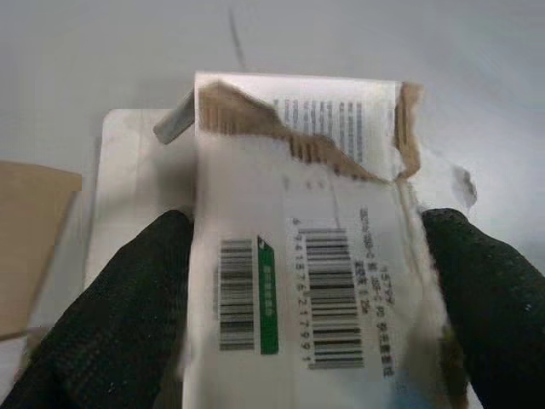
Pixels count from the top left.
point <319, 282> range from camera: 8 centimeters
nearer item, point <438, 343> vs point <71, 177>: point <438, 343>
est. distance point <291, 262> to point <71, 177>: 8 centimeters
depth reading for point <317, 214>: 9 centimeters
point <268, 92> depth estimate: 10 centimeters
